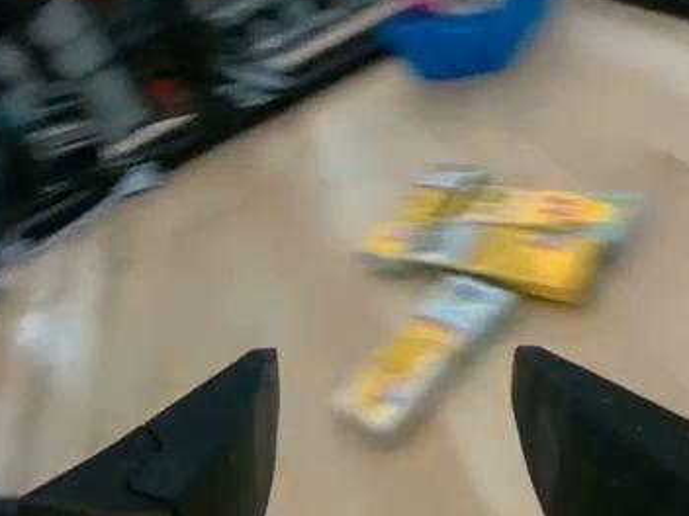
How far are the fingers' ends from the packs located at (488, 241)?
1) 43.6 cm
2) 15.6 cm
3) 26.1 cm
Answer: 3
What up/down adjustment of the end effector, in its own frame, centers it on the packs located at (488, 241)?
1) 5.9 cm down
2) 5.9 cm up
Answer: 1
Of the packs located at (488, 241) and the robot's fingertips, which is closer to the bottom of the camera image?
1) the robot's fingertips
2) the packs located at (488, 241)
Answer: 1
